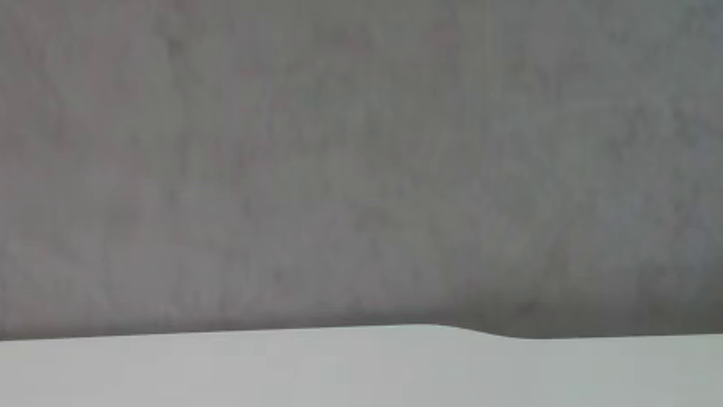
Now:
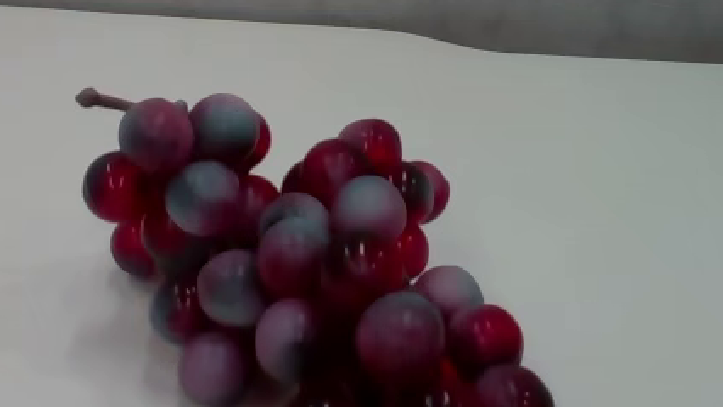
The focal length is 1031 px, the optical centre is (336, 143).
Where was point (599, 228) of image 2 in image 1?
out of view
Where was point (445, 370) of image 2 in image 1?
out of view
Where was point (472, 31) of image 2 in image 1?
[507, 315]
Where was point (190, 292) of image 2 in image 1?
out of view
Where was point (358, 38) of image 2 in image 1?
[398, 336]
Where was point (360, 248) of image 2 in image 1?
out of view
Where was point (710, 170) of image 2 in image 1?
out of view
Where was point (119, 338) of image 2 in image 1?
out of view
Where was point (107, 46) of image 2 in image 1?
[157, 374]
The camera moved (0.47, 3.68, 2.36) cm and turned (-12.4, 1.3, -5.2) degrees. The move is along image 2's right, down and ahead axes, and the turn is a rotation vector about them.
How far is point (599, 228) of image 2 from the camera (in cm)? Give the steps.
Same point in image 1: out of view, so can't triangulate
Estimated depth ≈ 34.3 cm
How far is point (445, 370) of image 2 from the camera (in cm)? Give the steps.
Same point in image 1: out of view, so can't triangulate
Estimated depth ≈ 19.9 cm
